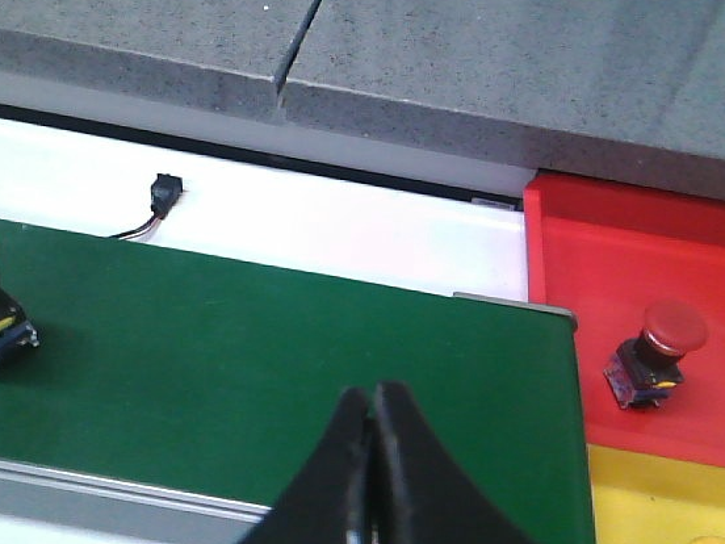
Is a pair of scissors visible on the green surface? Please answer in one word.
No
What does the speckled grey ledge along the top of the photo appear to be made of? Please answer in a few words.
Stone
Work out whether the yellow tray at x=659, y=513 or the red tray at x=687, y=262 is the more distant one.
The red tray.
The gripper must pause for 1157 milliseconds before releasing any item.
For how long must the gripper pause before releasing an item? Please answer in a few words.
1157 milliseconds
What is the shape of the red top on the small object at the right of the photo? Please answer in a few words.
Round
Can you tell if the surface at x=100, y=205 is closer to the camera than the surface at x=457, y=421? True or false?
False.
